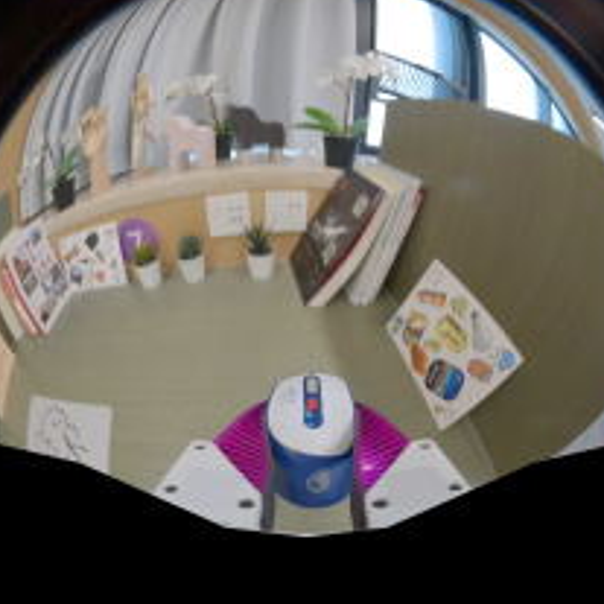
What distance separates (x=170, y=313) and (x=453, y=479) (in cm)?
47.7

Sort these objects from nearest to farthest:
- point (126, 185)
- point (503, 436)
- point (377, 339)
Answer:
1. point (503, 436)
2. point (377, 339)
3. point (126, 185)

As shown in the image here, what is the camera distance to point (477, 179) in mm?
239

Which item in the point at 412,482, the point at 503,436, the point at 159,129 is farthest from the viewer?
the point at 159,129

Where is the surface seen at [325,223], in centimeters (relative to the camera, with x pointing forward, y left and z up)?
(47.6, -4.5, 15.2)

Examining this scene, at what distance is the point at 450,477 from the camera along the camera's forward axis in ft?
0.203

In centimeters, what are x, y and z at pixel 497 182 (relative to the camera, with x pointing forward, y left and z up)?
(20.7, -23.1, 14.4)

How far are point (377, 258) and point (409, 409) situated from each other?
0.818ft

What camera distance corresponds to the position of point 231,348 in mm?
380

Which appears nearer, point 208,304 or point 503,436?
point 503,436

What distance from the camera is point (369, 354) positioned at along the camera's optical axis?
0.384 m

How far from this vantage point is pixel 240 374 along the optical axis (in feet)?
1.131

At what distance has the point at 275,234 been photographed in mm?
544

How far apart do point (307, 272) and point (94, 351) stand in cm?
44.1

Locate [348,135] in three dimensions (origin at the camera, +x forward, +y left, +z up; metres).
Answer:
(0.478, -0.103, 0.374)

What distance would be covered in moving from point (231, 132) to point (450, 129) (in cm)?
55.8

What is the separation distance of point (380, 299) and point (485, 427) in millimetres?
318

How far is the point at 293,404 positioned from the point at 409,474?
0.231 ft

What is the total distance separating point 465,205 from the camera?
272mm

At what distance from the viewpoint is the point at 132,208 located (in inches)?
16.71

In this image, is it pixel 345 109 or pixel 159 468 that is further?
pixel 345 109

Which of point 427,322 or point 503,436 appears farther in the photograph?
point 427,322

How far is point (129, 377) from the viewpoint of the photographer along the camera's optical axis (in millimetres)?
314
